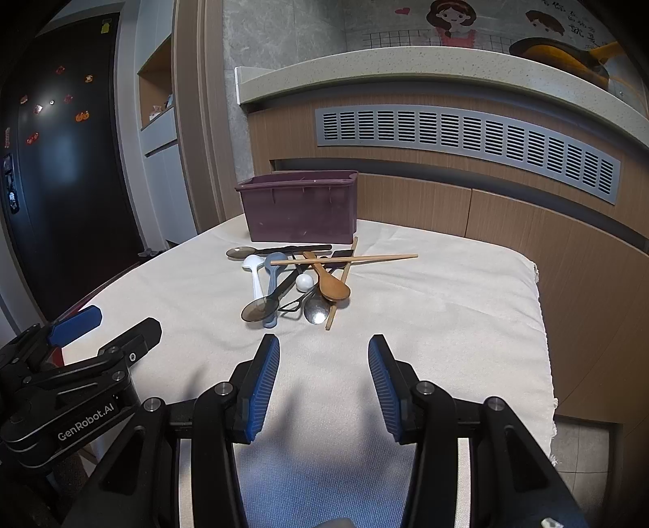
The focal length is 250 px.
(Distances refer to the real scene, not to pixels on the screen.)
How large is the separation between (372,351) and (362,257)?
0.758 ft

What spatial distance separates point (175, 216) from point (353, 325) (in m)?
1.461

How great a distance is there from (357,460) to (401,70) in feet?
1.562

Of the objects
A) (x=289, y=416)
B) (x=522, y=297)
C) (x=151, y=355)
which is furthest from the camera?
(x=522, y=297)

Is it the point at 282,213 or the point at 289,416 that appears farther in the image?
the point at 282,213

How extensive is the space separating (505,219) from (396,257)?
21.6 cm

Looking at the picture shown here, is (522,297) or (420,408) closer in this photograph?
(420,408)

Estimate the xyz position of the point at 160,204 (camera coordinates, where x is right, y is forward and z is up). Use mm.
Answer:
(-1080, 1356, 473)

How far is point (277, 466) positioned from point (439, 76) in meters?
0.496

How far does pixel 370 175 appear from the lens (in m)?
0.436

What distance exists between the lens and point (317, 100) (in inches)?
15.89

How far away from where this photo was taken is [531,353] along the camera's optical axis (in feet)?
0.568

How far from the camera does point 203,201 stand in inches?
21.73

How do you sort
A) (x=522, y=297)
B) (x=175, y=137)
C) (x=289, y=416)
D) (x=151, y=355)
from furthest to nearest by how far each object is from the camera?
1. (x=175, y=137)
2. (x=522, y=297)
3. (x=151, y=355)
4. (x=289, y=416)

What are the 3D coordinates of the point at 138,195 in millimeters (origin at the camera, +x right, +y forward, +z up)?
(-1285, 1325, 552)

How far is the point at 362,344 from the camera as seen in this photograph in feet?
0.712

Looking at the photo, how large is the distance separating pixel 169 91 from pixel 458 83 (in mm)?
1752

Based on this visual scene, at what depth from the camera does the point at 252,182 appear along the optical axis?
40.7 cm

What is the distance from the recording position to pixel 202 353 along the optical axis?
215 millimetres

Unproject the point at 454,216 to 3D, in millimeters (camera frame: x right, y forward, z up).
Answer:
(229, 384, 103)

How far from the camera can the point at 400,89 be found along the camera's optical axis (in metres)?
0.317

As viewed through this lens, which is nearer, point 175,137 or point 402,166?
point 402,166

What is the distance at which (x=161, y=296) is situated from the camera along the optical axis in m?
0.299
